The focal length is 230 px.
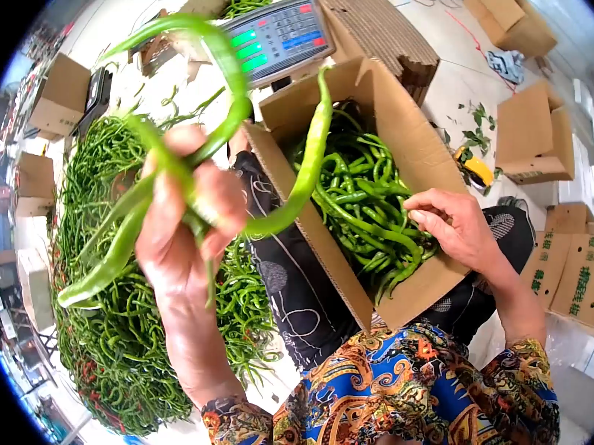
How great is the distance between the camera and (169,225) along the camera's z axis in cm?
11.7

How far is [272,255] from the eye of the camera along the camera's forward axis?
1.065ft

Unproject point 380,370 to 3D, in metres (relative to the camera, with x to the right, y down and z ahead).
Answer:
(0.116, 0.217, 0.264)

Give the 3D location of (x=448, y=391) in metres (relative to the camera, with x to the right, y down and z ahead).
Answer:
(0.168, 0.198, 0.163)

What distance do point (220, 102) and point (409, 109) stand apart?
25.66 inches

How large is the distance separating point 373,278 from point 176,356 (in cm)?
35.8

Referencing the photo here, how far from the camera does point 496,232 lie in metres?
0.26

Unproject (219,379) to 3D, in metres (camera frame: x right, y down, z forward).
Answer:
(-0.104, 0.198, 0.228)

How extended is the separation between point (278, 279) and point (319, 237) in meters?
0.09

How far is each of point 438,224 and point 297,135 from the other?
297 millimetres

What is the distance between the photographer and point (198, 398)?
0.22m

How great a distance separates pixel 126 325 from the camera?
0.48m

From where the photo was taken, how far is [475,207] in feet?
0.62

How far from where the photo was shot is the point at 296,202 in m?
0.17

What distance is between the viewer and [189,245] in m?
0.15

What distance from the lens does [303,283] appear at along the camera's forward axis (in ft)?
1.10
